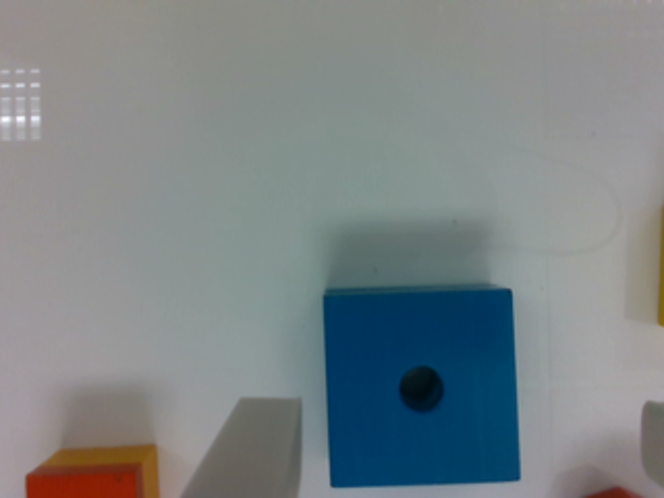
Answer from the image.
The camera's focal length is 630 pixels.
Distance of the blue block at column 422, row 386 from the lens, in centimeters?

The z-distance from the camera to the blue block at column 422, row 386 is 24.8 cm.

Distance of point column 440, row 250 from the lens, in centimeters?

The z-distance from the camera to point column 440, row 250 is 25.9 cm.

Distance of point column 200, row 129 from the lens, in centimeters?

The z-distance from the camera to point column 200, row 129 is 25.8 cm.

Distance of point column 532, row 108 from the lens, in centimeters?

The z-distance from the camera to point column 532, row 108 is 25.8 cm.

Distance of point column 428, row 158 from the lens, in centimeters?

The z-distance from the camera to point column 428, row 158 is 25.8 cm.

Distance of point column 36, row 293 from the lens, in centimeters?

The z-distance from the camera to point column 36, row 293 is 25.9 cm.

